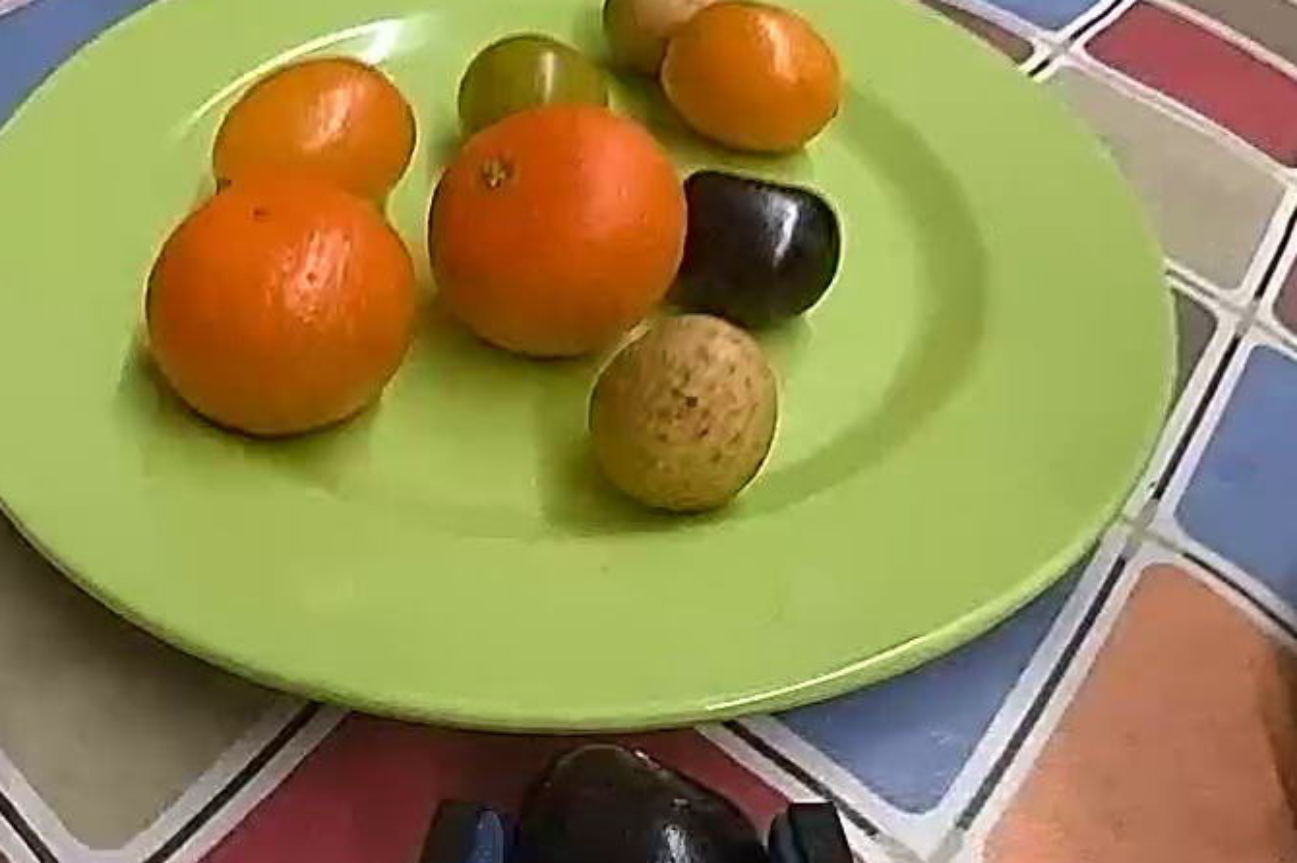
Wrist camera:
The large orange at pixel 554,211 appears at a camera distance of 7 inches.
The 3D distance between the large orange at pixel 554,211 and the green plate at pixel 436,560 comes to 2 inches.
